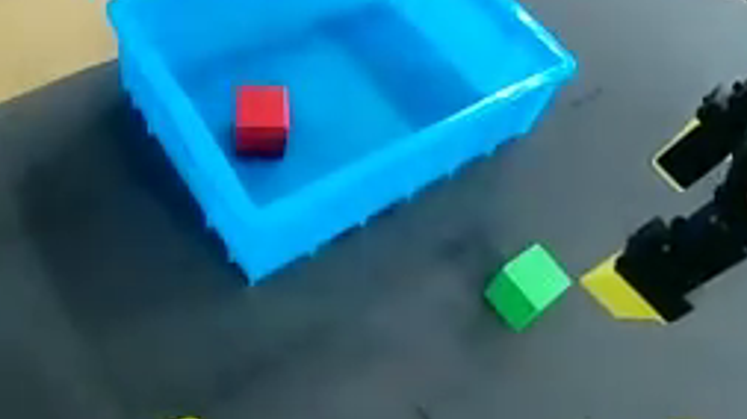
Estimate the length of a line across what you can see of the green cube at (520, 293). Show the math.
Physical size ≈ 4.0 cm
Opposite edges: (501, 313), (553, 261)
Apparent size = √((553 − 501)² + (313 − 261)²) = 74 px
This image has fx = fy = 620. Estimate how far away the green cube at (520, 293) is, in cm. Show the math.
Distance from the camera = focal length × physical size / apparent size = 620 × 4.0 / 74 = 33.5 cm
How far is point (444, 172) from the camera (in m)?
0.370
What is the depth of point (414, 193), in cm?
36.7
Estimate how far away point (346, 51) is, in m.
0.410
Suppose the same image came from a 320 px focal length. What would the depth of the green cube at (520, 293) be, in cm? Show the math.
Distance from the camera = focal length × physical size / apparent size = 320 × 4.0 / 74 = 17.3 cm
